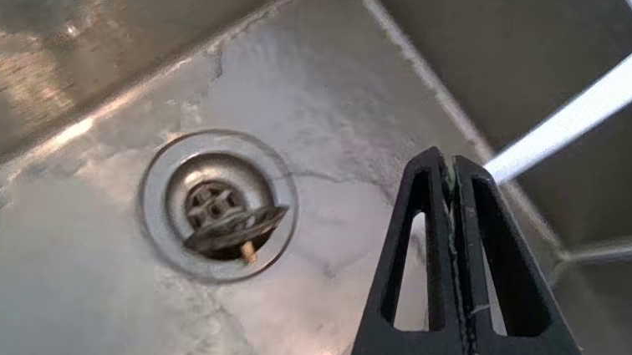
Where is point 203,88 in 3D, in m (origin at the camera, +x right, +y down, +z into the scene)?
(-0.091, -0.074, 0.472)

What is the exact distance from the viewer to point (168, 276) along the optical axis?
0.420 metres

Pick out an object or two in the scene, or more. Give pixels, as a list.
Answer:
- steel sink (69,42)

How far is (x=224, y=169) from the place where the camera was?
1.503ft

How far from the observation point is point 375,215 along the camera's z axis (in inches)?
18.92

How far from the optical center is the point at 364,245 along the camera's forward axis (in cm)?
47.0

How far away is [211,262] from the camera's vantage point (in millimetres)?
433

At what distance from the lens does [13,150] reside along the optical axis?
0.414m

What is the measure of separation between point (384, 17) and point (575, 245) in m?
0.304

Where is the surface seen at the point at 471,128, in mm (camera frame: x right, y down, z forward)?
(156, -49, 526)

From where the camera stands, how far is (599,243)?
1.660ft

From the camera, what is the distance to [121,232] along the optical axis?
422 mm

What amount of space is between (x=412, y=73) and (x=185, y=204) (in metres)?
0.248

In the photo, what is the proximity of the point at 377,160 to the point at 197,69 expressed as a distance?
6.75 inches

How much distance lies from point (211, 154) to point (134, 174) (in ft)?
0.195
